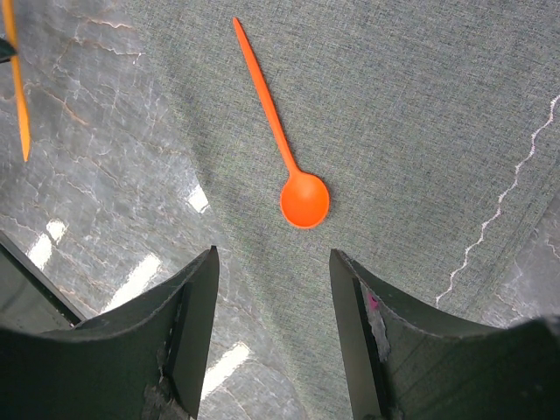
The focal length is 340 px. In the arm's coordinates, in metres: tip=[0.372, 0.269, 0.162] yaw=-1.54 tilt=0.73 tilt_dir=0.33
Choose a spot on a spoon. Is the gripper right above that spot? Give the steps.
Spoon: at (304, 197)
Where the gripper would land: (317, 208)
Gap right in the image ≈ -0.012 m
Gap up in the image ≈ 0.007 m
Image right, in the arm's axes = (cos(yaw), sin(yaw)) = (cos(-1.54), sin(-1.54)) = (0.031, -1.000)
Image up, in the arm's axes = (-sin(yaw), cos(yaw)) = (1.000, 0.031)
Move = gap right × image right + gap up × image up = -0.012 × (0.031, -1.000) + 0.007 × (1.000, 0.031) = (0.007, 0.012) m
New position = tip + move = (0.372, 0.269) + (0.007, 0.012) = (0.379, 0.281) m
Distance to move = √(0.007² + 0.012²) = 0.014 m
Lined up (within 0.02 m)? 0.014 < 0.02, so yes
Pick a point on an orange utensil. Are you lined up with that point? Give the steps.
Orange utensil: at (22, 104)
Where the gripper would land: (317, 208)
Gap right in the image ≈ -0.308 m
Gap up in the image ≈ 0.094 m
Image right, in the arm's axes = (cos(yaw), sin(yaw)) = (cos(-1.54), sin(-1.54)) = (0.031, -1.000)
Image up, in the arm's axes = (-sin(yaw), cos(yaw)) = (1.000, 0.031)
Move = gap right × image right + gap up × image up = -0.308 × (0.031, -1.000) + 0.094 × (1.000, 0.031) = (0.084, 0.311) m
New position = tip + move = (0.372, 0.269) + (0.084, 0.311) = (0.456, 0.580) m
Distance to move = √(0.084² + 0.311²) = 0.322 m
Lined up (within 0.02 m)? 0.322 ≥ 0.02, so no
